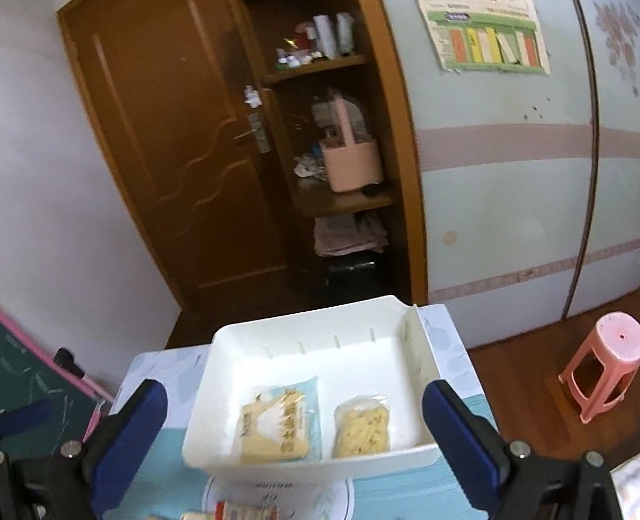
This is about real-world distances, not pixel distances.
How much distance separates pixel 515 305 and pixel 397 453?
1094mm

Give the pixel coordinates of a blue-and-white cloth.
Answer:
(461, 497)

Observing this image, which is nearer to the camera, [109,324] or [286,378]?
[286,378]

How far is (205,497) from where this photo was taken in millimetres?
313

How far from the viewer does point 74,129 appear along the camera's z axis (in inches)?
41.49

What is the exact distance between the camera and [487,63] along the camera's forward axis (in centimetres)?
63.8

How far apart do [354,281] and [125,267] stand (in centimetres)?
111.7

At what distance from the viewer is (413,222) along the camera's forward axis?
0.864 meters

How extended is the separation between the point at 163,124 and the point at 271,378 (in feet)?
4.365

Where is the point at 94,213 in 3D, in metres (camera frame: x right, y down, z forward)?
(-1.041, -0.247, 1.171)

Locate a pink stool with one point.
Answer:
[605,363]

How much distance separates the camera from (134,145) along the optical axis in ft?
4.239

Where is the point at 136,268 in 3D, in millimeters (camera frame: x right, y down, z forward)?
(-957, 24, 1432)

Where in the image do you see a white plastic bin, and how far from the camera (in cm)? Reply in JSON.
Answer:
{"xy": [212, 430], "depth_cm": 36.9}

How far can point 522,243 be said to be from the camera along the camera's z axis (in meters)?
0.939

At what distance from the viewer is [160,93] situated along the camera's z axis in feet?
3.871

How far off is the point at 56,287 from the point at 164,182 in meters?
0.759

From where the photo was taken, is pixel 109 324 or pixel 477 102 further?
pixel 109 324

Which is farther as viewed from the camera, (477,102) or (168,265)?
(168,265)

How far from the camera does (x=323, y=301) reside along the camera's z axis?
5.412 ft
